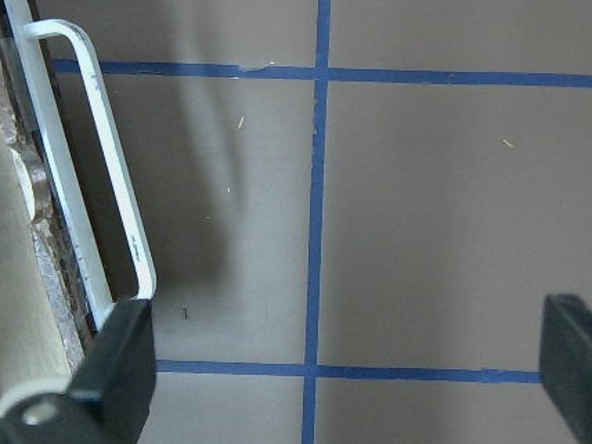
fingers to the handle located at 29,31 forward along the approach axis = 7.6in.
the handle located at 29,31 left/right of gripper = Left.
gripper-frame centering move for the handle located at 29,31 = Left by 6.2in, up by 2.6in.
